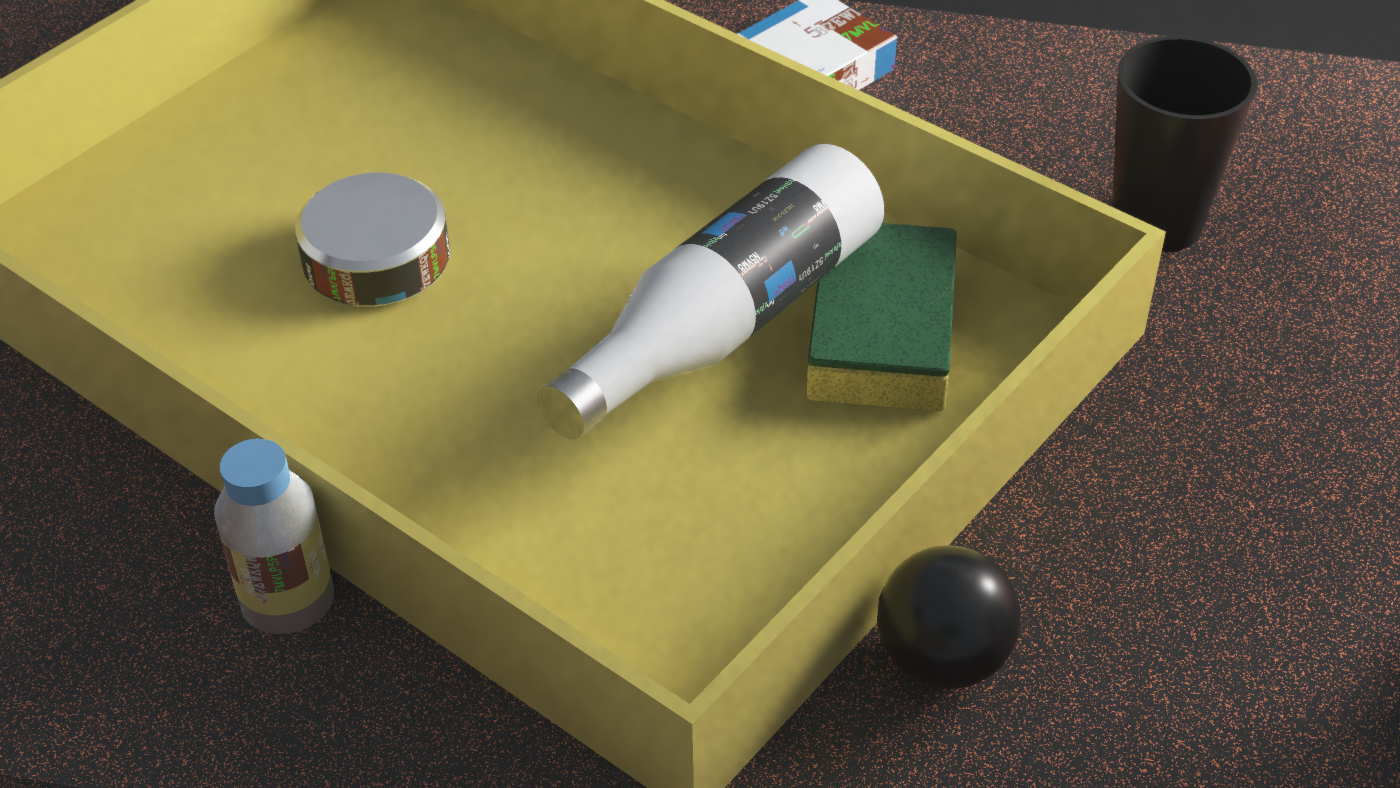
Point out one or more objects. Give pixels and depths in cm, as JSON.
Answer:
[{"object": "cup", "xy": [1175, 147], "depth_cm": 107.9}]

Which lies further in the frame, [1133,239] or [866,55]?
[866,55]

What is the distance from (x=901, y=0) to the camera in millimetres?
1584

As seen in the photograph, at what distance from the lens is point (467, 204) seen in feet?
3.86

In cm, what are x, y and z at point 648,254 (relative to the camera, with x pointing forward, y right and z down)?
(114.4, -3.0, -8.1)

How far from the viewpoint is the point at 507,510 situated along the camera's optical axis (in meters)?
1.01

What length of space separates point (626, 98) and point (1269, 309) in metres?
0.42

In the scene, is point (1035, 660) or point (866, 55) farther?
point (866, 55)

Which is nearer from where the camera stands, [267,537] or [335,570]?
[267,537]

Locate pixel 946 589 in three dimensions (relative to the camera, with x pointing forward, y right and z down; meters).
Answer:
(0.890, 0.112, 0.088)

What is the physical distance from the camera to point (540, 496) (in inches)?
39.94

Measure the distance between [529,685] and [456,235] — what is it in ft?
1.12

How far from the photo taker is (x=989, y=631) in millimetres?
890

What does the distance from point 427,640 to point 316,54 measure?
488 millimetres

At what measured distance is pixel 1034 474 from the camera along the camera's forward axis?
102.6 cm

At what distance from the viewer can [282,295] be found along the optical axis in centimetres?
112.3

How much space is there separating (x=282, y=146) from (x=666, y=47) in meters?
0.24

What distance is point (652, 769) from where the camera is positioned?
0.88 meters
